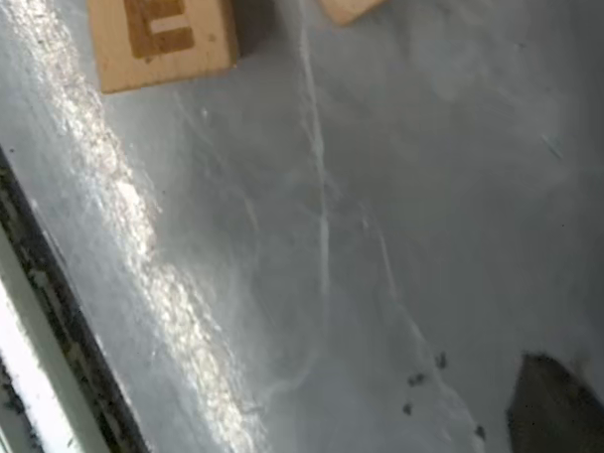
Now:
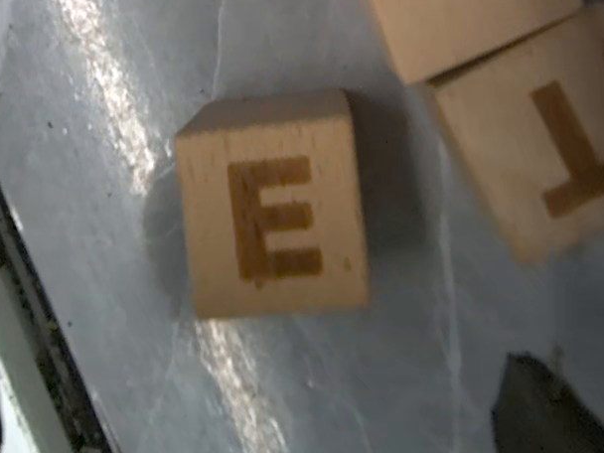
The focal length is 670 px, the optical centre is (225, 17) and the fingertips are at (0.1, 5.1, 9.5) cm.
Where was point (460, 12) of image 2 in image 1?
out of view
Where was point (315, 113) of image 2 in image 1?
out of view
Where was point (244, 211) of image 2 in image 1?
[134, 6]
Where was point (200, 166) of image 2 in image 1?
out of view
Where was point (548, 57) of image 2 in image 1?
out of view
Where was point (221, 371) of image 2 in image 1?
[135, 173]
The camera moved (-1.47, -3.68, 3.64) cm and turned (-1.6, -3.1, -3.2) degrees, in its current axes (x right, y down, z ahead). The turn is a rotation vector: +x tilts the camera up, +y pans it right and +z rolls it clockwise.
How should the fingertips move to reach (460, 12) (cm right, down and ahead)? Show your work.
Same point in image 1: out of view, so can't triangulate
Estimated depth ~ 10.4 cm
Right of the camera = (x - centre x) * depth / focal length = (460 - 225) * 10.4 / 670 = 3.6 cm
Down from the camera = (y - centre y) * depth / focal length = (12 - 17) * 10.4 / 670 = -0.1 cm
Offset = (right, down, depth) - fingertips = (3.6, -0.1, 10.4) - (0.1, 5.1, 9.5) = (3.5, -5.2, 0.9) cm
Between the fingers? no
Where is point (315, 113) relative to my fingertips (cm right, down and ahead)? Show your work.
Same point in image 1: out of view, so can't triangulate
Estimated depth ~ 11.4 cm
Right of the camera = (x - centre x) * depth / focal length = (315 - 225) * 11.4 / 670 = 1.5 cm
Down from the camera = (y - centre y) * depth / focal length = (113 - 17) * 11.4 / 670 = 1.6 cm
Offset = (right, down, depth) - fingertips = (1.5, 1.6, 11.4) - (0.1, 5.1, 9.5) = (1.4, -3.5, 1.9) cm
Between the fingers? no
